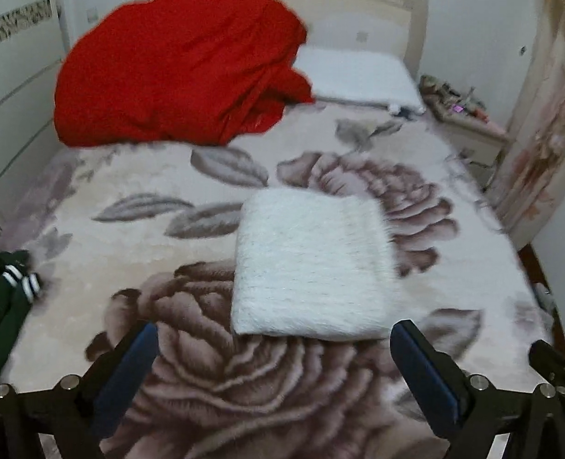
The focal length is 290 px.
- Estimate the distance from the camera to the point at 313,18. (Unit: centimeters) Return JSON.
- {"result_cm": 94.2}
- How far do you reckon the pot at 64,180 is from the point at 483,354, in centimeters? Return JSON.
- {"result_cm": null}
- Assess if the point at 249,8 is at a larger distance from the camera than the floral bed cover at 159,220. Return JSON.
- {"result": true}
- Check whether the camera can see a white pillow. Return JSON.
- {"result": true}
